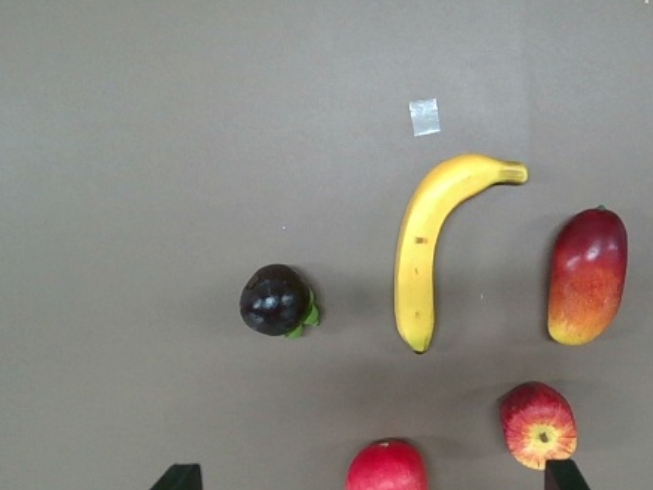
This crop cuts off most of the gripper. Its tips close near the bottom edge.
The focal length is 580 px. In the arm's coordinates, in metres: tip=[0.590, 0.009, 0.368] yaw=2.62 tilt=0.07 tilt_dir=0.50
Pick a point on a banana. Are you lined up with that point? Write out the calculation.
Banana: pixel (460, 175)
Spot straight below the gripper: (416, 269)
Offset right in the image ≈ 0.039 m
Offset up in the image ≈ 0.079 m
Image right, in the arm's axes = (cos(yaw), sin(yaw)) = (cos(2.62), sin(2.62)) = (-0.867, 0.498)
Image up, in the arm's axes = (-sin(yaw), cos(yaw)) = (-0.498, -0.867)
Move = offset right × image right + offset up × image up = 0.039 × (-0.867, 0.498) + 0.079 × (-0.498, -0.867) = (-0.073, -0.049) m
Target = tip + move = (0.590, 0.009) + (-0.073, -0.049) = (0.517, -0.040) m
Distance to move = √((-0.073)² + (-0.049)²) = 0.088 m
Lined up (within 0.02 m)? 0.088 ≥ 0.02, so no
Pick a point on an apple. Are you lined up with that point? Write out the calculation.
Apple: pixel (537, 417)
Spot straight below the gripper: (416, 269)
Offset right in the image ≈ 0.101 m
Offset up in the image ≈ -0.128 m
Image right, in the arm's axes = (cos(yaw), sin(yaw)) = (cos(2.62), sin(2.62)) = (-0.867, 0.498)
Image up, in the arm's axes = (-sin(yaw), cos(yaw)) = (-0.498, -0.867)
Move = offset right × image right + offset up × image up = 0.101 × (-0.867, 0.498) + (-0.128) × (-0.498, -0.867) = (-0.024, 0.161) m
Target = tip + move = (0.590, 0.009) + (-0.024, 0.161) = (0.566, 0.170) m
Distance to move = √((-0.024)² + 0.161²) = 0.163 m
Lined up (within 0.02 m)? 0.163 ≥ 0.02, so no
